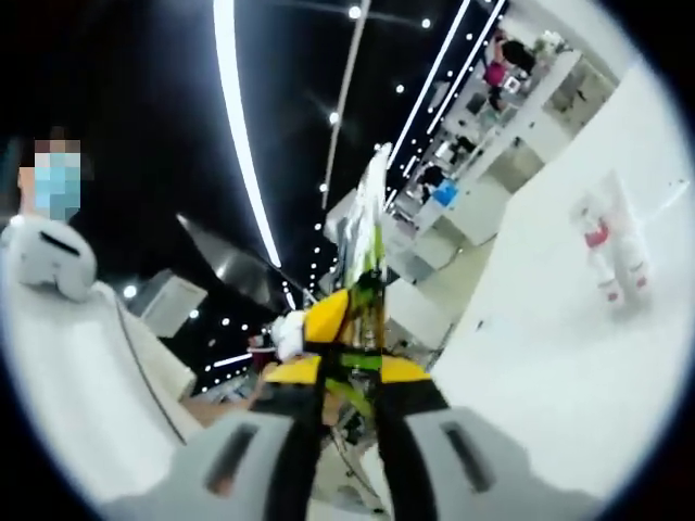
How far does the camera sit from the spot at pixel (521, 246), in meters? Digits only.
0.53
How far does the camera sit from the spot at pixel (346, 318), in meters? Digits only.
0.15
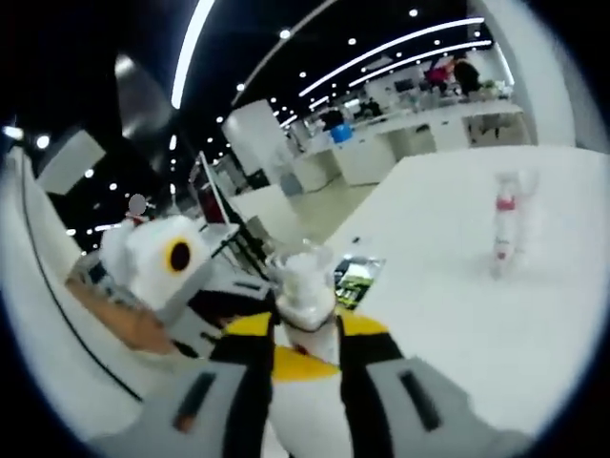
How far does the camera sit from the spot at pixel (417, 329), in meters? Digits only.
0.25
How far does the camera sit from the spot at pixel (349, 203), in meters? Digits only.
2.63
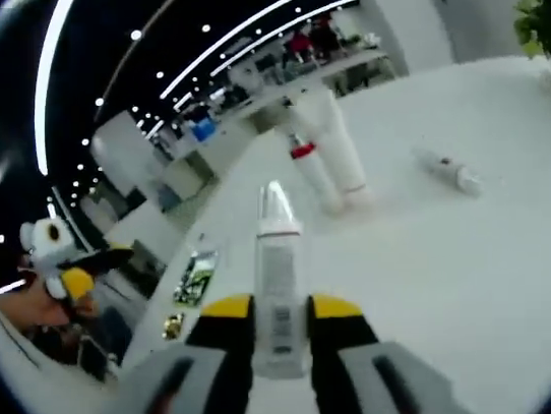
How far does the camera sit from the spot at pixel (262, 357), in meters? Digits only.
0.09
How far does the camera sit from the spot at pixel (216, 311), in meters? Digits only.
0.09
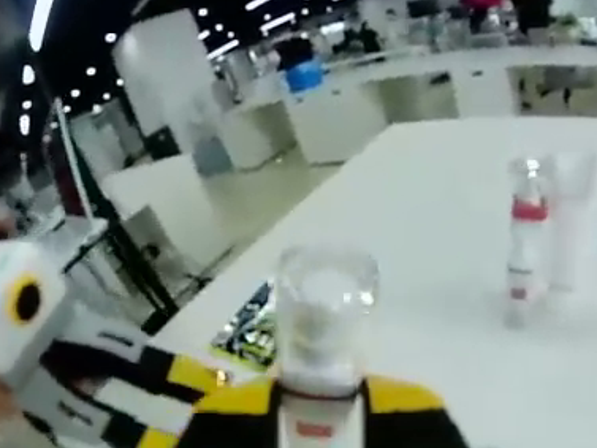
How far does the camera sit from the spot at pixel (65, 178), in meters? Digits only.
0.54
How far does the camera sit from the spot at pixel (346, 114), in meters? Digits only.
2.68
